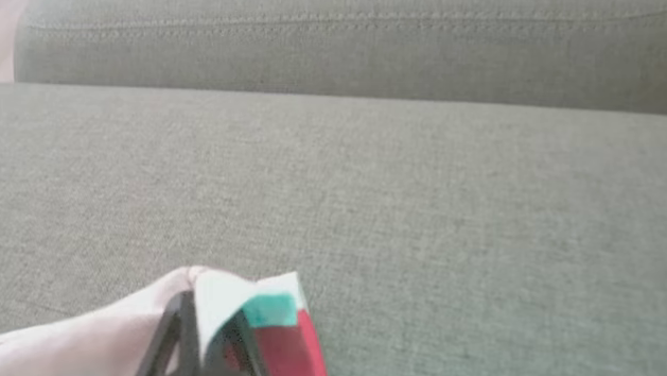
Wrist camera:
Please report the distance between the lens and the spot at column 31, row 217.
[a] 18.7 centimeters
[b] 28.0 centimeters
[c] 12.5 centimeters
[a]
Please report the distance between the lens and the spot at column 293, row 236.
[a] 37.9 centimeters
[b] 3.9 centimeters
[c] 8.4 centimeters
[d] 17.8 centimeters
[d]
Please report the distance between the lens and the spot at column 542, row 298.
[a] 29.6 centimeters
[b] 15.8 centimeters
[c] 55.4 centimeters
[b]
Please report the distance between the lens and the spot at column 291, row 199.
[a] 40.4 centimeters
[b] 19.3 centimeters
[b]
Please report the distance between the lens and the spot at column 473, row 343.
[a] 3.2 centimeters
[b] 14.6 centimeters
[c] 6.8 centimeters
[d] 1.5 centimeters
[b]
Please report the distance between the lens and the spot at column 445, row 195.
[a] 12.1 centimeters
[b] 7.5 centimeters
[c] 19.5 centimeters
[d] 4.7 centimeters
[c]
